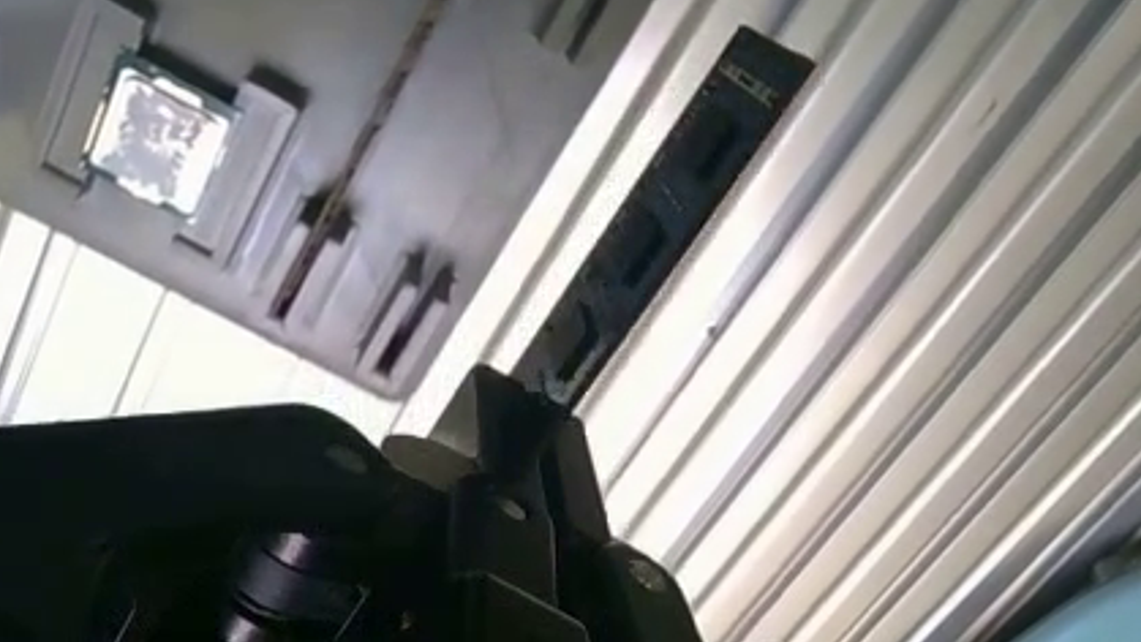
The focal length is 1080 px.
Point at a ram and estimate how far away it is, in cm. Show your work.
Position in the image: (682, 183)
Endpoints: (545, 386), (779, 45)
Span in the image = sqrt((779 - 545)**2 + (386 - 45)**2) = 414 px
Physical span ~ 5.3 cm
Depth = focal length * physical span / span in the image = 1080 * 5.3 / 414 = 13.8 cm
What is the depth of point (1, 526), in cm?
8.2
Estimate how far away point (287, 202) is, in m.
0.32
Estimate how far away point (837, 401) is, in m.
0.36
